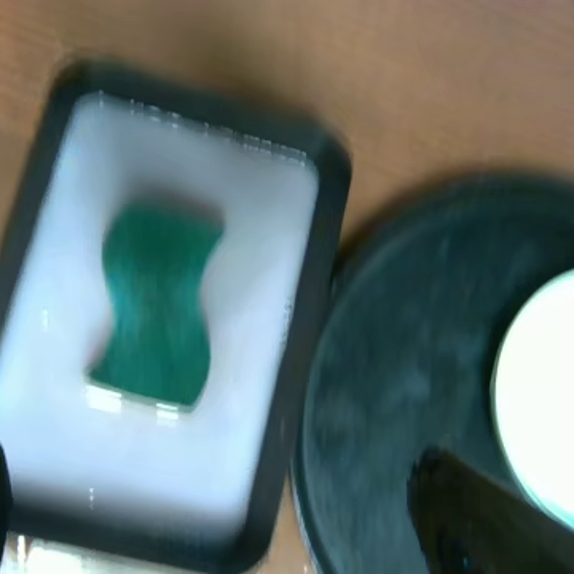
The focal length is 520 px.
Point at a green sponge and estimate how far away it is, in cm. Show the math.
Pixel: (157, 303)
Edge pixels: (146, 397), (167, 199)
Apparent size = sqrt((167 - 146)**2 + (397 - 199)**2) = 199 px
Real size ~ 12.7 cm
Distance = focal length * real size / apparent size = 520 * 12.7 / 199 = 33.2 cm
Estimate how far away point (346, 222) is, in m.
0.357
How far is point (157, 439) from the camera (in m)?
0.318
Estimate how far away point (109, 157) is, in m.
0.334
